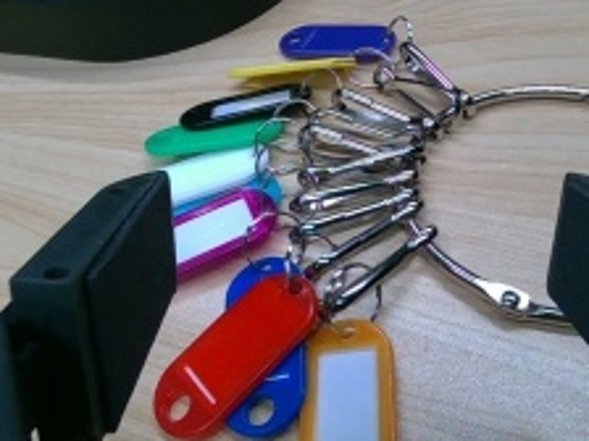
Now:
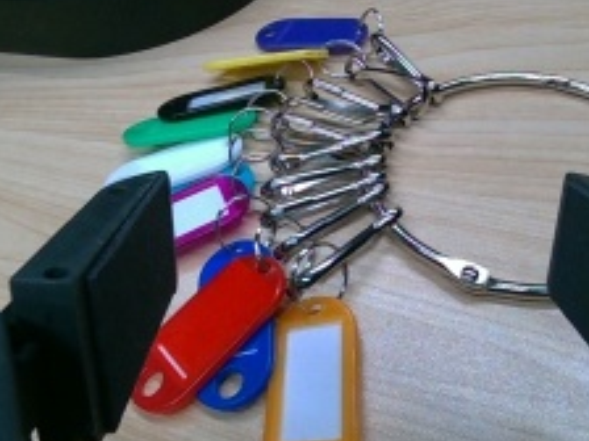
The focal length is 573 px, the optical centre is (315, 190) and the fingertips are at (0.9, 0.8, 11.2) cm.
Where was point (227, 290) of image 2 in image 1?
[256, 310]
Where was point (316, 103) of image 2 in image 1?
[344, 114]
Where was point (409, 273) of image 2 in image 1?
[445, 295]
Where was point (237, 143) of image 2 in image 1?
[264, 154]
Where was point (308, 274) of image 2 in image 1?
[342, 296]
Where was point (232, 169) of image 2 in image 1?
[259, 182]
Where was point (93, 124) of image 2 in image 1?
[113, 131]
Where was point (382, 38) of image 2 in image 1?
[411, 46]
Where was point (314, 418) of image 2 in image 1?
out of view
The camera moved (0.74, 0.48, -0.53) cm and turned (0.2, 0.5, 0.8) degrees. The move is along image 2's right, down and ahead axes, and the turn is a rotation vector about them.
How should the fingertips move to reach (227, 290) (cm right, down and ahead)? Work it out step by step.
In image 1: (256, 310)
Lens distortion: small
With the camera's turn undone = (256, 310) rotated by (-0.2, -0.5, -0.8) degrees = (253, 313)
Disparity in x = 253 − 227 = 26 px
Pixels from centre = 253 − 315 = -62 px
Depth = (focal length × move right − pixels from centre × move ahead) ÷ disparity = (573 × 0.74 − (-62) × (-0.53)) ÷ 26 = (424.02 − 32.86) ÷ 26 = 391.16 ÷ 26 = 15.0 cm
Right of the camera = (x − centre x) × depth ÷ focal length = (227 − 315) × 15.0 ÷ 573 = -2.3 cm
Down from the camera = (y − centre y) × depth ÷ focal length = (290 − 190) × 15.0 ÷ 573 = 2.6 cm
Offset = (right, down, depth) − fingertips = (-2.3, 2.6, 15.0) − (0.9, 0.8, 11.2) = (-3.2, 1.8, 3.8) cm
Would closing now pinch that exact spot? no
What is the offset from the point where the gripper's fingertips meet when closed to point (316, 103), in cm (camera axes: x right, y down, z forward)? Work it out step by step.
In image 1: (344, 114)
Lens distortion: small
With the camera's turn undone = (344, 114) rotated by (-0.2, -0.5, -0.8) degrees = (338, 116)
Disparity in x = 338 − 316 = 22 px
Pixels from centre = 338 − 315 = 23 px
Depth = (focal length × move right − pixels from centre × move ahead) ÷ disparity = (573 × 0.74 − 23 × (-0.53)) ÷ 22 = (424.02 − (-12.19)) ÷ 22 = 436.21 ÷ 22 = 19.8 cm
Right of the camera = (x − centre x) × depth ÷ focal length = (316 − 315) × 19.8 ÷ 573 = 0.0 cm
Down from the camera = (y − centre y) × depth ÷ focal length = (103 − 190) × 19.8 ÷ 573 = -3.0 cm
Offset = (right, down, depth) − fingertips = (0.0, -3.0, 19.8) − (0.9, 0.8, 11.2) = (-0.9, -3.8, 8.6) cm
Would closing now pinch that exact spot? no
